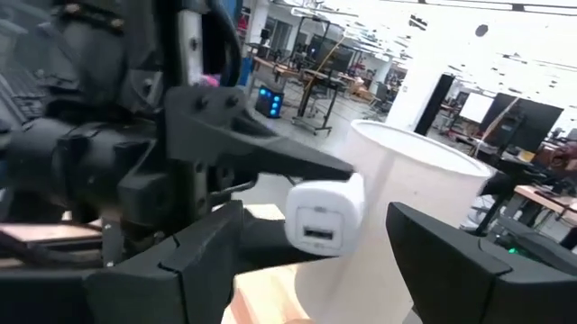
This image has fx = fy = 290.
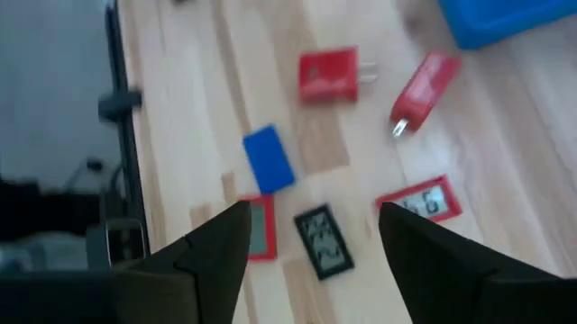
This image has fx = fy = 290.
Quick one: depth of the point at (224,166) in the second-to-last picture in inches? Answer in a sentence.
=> The distance between the camera and the point at (224,166) in the second-to-last picture comes out to 5.3 inches.
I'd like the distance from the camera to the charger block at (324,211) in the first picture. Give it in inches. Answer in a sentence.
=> The charger block at (324,211) in the first picture sits 4.7 inches from the camera.
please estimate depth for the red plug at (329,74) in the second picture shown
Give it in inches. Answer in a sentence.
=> From where the picture was taken, the red plug at (329,74) in the second picture shown is about 10.7 inches away.
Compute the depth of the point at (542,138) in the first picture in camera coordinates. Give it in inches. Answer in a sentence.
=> The distance between the lens and the point at (542,138) in the first picture is 130.9 inches.
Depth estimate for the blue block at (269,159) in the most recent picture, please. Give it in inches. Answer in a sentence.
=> The blue block at (269,159) in the most recent picture sits 11.1 inches from the camera.
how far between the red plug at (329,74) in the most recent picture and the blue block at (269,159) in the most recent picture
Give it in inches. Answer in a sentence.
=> The straight-line distance between the red plug at (329,74) in the most recent picture and the blue block at (269,159) in the most recent picture is 3.9 inches.
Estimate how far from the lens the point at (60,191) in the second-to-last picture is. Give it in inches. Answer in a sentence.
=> The camera is separated from the point at (60,191) in the second-to-last picture by 6.6 inches.
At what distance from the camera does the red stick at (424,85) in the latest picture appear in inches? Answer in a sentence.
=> Relative to the camera, the red stick at (424,85) in the latest picture sits at a depth of 9.1 inches.
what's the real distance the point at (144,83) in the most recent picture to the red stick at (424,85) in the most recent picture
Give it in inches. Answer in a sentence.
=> The real-world distance between the point at (144,83) in the most recent picture and the red stick at (424,85) in the most recent picture is approximately 12.3 inches.
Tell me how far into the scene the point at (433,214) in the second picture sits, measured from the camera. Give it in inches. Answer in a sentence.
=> The distance between the lens and the point at (433,214) in the second picture is 9.6 inches.
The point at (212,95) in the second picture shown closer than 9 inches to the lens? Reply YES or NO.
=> NO.
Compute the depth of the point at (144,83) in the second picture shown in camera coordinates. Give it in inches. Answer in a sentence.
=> Relative to the camera, the point at (144,83) in the second picture shown sits at a depth of 14.0 inches.
